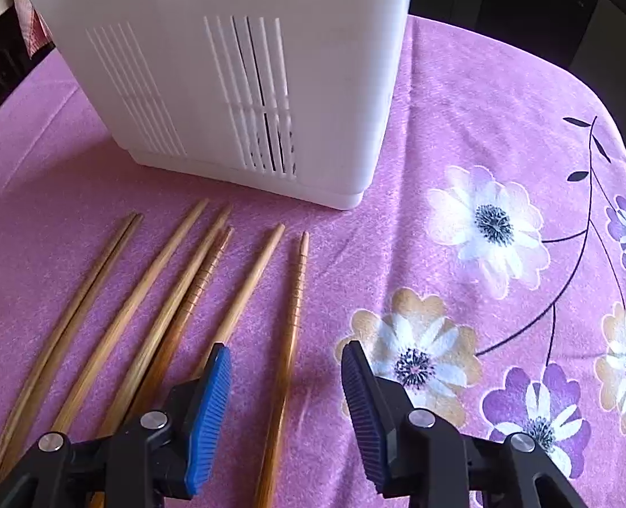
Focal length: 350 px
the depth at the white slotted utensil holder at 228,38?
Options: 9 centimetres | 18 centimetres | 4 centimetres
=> 9 centimetres
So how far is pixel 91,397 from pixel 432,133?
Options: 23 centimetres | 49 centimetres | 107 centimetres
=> 23 centimetres
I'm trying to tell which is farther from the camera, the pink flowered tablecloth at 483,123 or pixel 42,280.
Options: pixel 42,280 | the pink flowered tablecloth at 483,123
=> the pink flowered tablecloth at 483,123
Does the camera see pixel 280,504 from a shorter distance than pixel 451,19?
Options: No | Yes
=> Yes
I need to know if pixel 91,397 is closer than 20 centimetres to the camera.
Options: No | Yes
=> Yes
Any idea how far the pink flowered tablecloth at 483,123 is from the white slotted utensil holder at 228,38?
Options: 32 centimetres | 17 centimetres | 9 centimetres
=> 17 centimetres
